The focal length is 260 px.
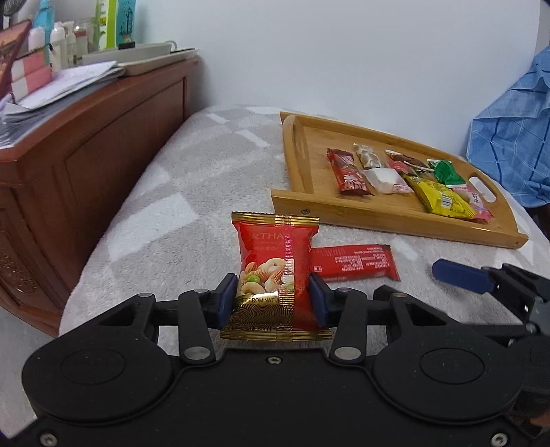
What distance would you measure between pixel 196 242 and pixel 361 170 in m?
0.211

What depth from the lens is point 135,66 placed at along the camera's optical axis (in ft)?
0.905

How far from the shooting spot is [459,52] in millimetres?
463

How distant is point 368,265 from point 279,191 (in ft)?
0.320

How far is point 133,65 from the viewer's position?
0.272 meters

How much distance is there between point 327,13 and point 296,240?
1.922 ft

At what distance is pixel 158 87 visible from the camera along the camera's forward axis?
0.337m

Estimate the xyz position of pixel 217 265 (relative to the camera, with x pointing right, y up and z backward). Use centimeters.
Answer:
(-4.5, -3.9, -19.8)

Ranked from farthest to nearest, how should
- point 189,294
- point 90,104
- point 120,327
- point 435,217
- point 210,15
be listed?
point 210,15
point 435,217
point 90,104
point 189,294
point 120,327

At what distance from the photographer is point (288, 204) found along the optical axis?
0.221m

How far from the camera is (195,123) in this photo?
1.470 ft

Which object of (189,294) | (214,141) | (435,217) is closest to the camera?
(189,294)

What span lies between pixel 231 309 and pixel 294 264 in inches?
1.77

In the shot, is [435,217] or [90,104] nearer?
[90,104]

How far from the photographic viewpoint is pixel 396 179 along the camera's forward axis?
27.9cm

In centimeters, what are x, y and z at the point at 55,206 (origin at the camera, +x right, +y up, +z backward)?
(-19.5, 0.9, -16.7)

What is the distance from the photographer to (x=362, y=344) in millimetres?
64

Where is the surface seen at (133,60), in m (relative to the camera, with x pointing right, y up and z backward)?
(-0.207, 0.231, -0.286)

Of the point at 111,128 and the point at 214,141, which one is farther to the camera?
the point at 214,141

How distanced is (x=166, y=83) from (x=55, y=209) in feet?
0.944

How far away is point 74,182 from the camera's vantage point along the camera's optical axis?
192mm

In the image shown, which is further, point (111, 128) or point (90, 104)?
point (111, 128)

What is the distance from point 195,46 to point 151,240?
1.748 feet
